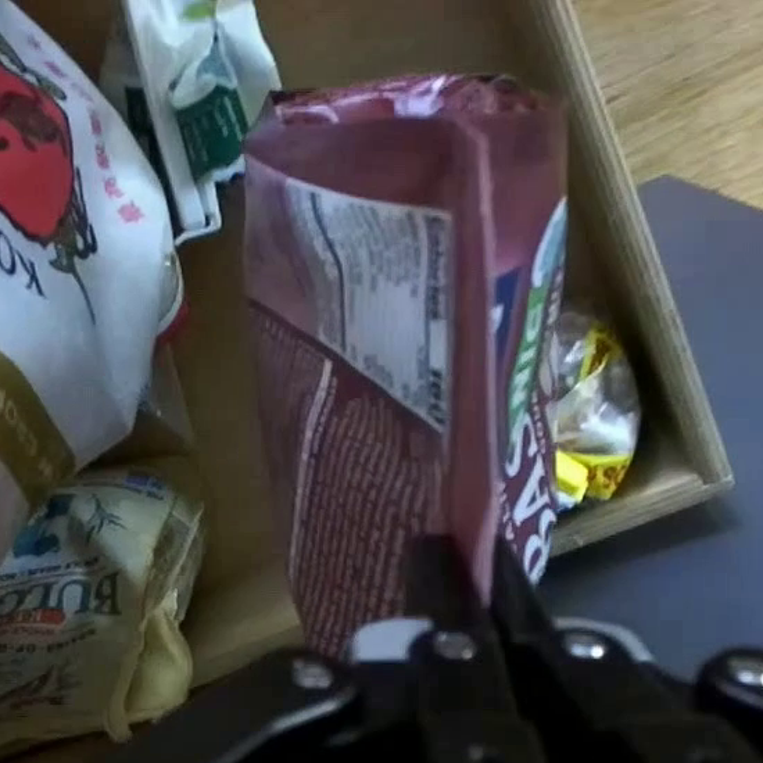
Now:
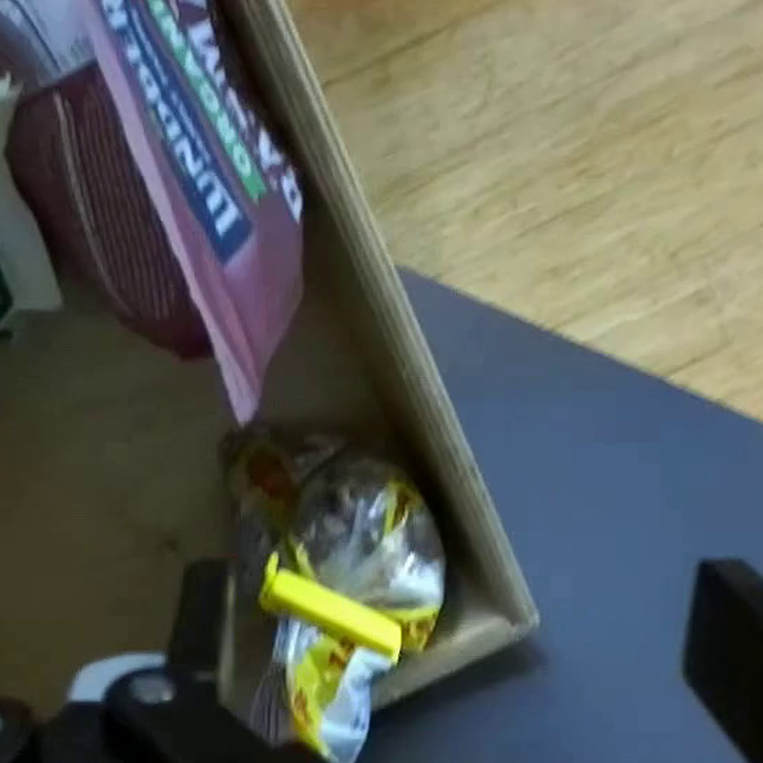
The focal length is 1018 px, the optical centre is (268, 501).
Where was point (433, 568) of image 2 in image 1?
[627, 419]
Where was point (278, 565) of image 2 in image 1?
hidden
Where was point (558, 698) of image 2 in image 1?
[745, 554]
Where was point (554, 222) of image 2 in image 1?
out of view
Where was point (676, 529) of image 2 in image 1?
out of view
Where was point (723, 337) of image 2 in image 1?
out of view
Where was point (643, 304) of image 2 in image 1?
out of view
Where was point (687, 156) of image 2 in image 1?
out of view
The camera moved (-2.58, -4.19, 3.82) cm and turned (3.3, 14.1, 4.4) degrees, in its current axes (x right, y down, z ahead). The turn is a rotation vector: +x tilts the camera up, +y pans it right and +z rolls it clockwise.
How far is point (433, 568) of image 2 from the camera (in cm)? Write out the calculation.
Match in image 1: (627, 419)
Lens distortion: small
Corrected for the turn = (627, 419) rotated by (-3.3, -14.1, -4.4) degrees = (358, 464)
Disparity in y = 464 - 568 = -104 px
Pixels from centre = 464 - 501 = -37 px
Depth = (focal length * move down - pixels from centre * move ahead) / disparity = (1018 * (-4.19) - (-37) * 3.82) / (-104) = (-4265.42 - (-141.34)) / (-104) = -4124.08 / (-104) = 39.7 cm
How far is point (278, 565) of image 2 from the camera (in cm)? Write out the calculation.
Match in image 1: hidden, so can't triangulate
Depth by eye: about 38.5 cm
